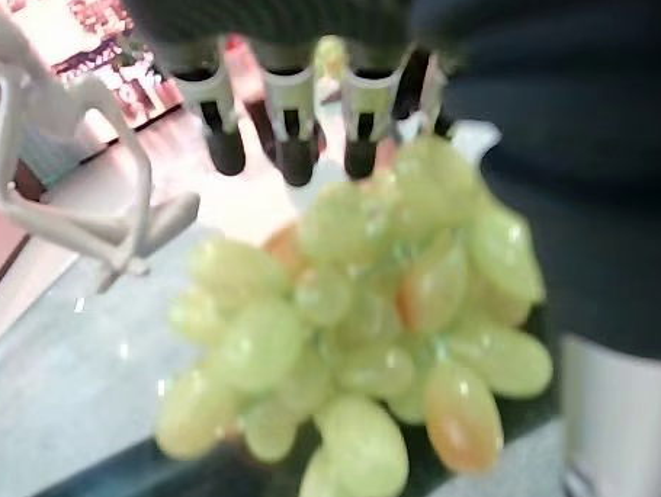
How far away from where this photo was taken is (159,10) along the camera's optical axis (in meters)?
0.079

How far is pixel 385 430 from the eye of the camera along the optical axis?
0.137m

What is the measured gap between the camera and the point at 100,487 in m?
0.190

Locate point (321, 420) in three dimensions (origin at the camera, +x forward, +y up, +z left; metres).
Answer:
(0.145, -0.056, 0.003)

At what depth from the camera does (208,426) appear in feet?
0.391

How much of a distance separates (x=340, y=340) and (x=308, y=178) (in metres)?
0.054

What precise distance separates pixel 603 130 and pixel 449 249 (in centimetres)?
9.8

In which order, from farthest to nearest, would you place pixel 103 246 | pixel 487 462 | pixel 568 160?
pixel 103 246
pixel 487 462
pixel 568 160

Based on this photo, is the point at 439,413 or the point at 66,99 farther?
the point at 66,99

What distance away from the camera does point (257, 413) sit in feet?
0.447

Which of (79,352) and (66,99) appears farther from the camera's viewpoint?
(66,99)

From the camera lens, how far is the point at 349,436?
134mm

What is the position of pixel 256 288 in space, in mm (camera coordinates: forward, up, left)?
(123, -11, 20)

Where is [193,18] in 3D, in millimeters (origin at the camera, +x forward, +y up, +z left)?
(81, 40, 24)

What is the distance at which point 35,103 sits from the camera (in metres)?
0.344

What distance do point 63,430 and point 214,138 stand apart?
206 mm

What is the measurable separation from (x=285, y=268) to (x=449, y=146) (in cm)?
6.3

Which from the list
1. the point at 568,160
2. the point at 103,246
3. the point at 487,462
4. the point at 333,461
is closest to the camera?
the point at 568,160

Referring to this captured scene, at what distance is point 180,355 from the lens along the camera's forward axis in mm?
255

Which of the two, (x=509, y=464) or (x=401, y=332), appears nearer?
(x=509, y=464)

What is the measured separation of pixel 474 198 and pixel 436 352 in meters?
0.050

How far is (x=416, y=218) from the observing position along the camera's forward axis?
0.142 m

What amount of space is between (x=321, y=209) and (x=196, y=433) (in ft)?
0.234
